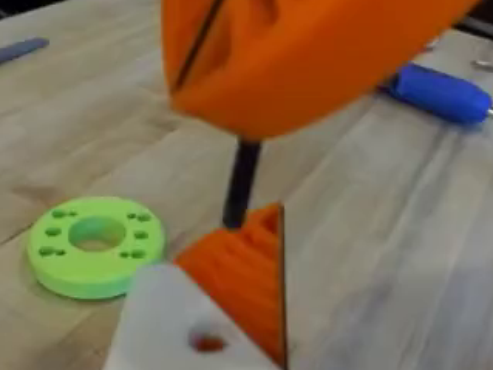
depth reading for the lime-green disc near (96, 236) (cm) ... 40
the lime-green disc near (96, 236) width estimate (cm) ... 9
